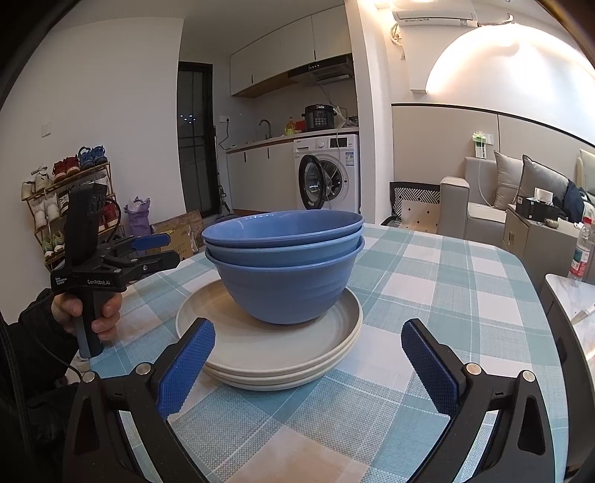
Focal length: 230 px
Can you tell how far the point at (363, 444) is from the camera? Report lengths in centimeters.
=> 12.3 cm
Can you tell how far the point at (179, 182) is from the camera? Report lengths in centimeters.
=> 163.3 cm
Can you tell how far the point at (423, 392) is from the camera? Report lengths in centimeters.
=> 15.7 cm
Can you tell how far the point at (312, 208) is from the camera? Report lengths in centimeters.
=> 179.8 cm
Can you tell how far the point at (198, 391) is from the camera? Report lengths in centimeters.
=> 16.8 cm
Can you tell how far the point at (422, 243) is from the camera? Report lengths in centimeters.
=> 47.9 cm
